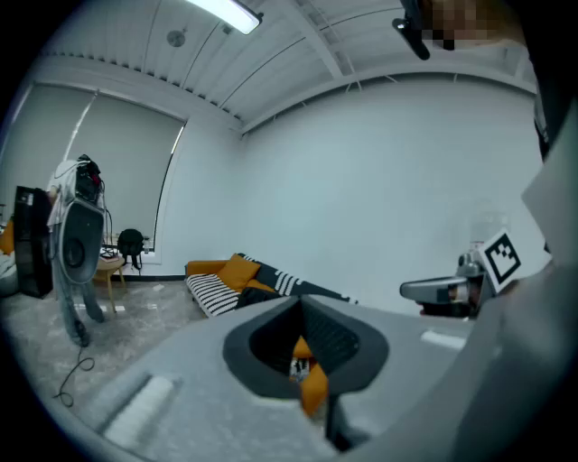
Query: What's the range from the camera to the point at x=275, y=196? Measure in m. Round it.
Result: 1.57 meters
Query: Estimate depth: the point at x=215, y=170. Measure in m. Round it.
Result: 2.02 meters
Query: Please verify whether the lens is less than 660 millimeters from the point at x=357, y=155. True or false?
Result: false
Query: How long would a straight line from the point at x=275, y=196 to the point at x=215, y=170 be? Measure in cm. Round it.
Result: 136 centimeters
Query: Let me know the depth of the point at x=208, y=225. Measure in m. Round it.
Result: 2.03 meters
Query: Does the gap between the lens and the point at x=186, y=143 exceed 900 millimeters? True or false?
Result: true
